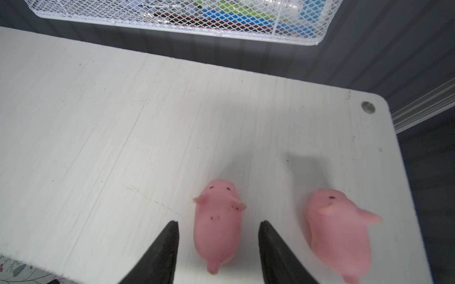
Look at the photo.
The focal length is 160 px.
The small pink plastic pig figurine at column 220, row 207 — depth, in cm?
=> 9.7
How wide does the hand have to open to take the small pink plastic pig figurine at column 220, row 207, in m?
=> 0.029
